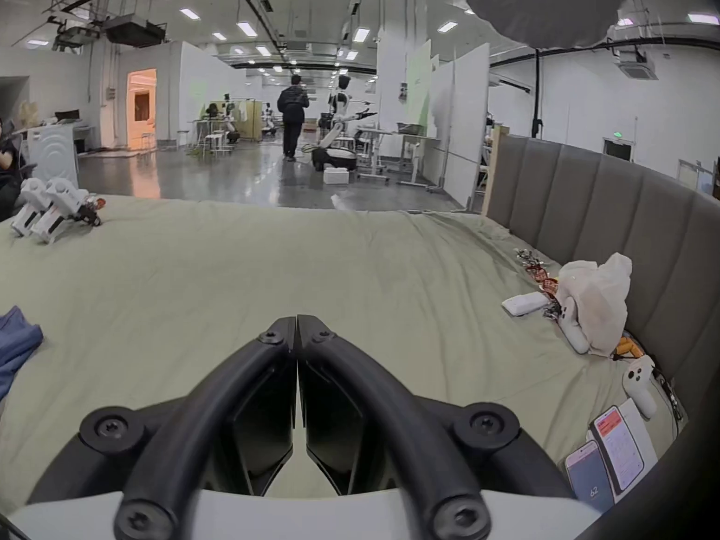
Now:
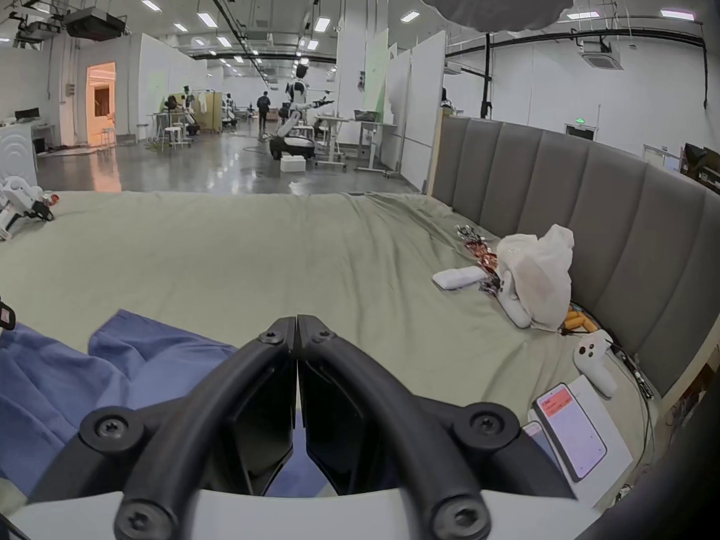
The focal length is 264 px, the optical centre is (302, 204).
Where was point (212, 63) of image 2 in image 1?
[251, 72]
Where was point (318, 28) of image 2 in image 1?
[357, 39]
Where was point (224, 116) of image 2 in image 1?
[264, 125]
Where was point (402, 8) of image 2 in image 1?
[440, 19]
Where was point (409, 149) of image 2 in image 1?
[452, 164]
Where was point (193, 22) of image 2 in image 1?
[232, 31]
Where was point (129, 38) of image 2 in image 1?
[169, 46]
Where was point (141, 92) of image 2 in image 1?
[182, 98]
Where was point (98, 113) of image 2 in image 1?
[138, 118]
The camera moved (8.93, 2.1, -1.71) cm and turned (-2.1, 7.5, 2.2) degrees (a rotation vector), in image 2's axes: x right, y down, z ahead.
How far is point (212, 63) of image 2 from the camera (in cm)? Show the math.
Match in image 1: (251, 72)
Lens distortion: too large to triangulate
Depth ~ 644.7 cm
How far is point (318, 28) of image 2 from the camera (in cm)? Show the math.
Match in image 1: (357, 39)
Lens distortion: too large to triangulate
Depth ~ 604.6 cm
